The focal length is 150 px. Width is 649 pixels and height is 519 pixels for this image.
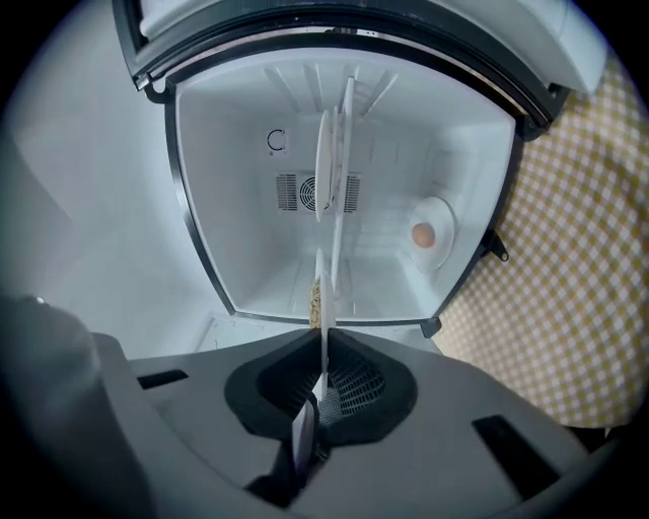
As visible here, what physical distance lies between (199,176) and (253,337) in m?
1.61

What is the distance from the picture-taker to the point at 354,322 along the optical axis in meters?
0.28

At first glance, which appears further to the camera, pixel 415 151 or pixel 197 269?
pixel 197 269

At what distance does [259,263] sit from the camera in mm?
349

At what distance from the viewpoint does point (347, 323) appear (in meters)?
0.28

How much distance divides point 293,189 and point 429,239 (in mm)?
317

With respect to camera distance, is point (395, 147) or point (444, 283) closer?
point (444, 283)

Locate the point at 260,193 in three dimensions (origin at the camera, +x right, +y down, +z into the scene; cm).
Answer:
(-16.1, -15.3, 34.2)

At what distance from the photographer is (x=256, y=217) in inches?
13.24

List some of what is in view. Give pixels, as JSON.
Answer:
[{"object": "checked mat", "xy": [568, 252]}]

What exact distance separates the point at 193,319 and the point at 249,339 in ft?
2.58

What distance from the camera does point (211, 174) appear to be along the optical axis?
174 millimetres

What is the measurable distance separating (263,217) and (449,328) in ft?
1.75

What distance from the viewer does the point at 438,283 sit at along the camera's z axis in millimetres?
260

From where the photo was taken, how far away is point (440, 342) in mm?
303

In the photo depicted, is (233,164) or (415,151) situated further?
(415,151)

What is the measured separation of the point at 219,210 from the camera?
20.8cm

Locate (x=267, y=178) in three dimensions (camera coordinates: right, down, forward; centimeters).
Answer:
(-14.0, -18.3, 32.8)
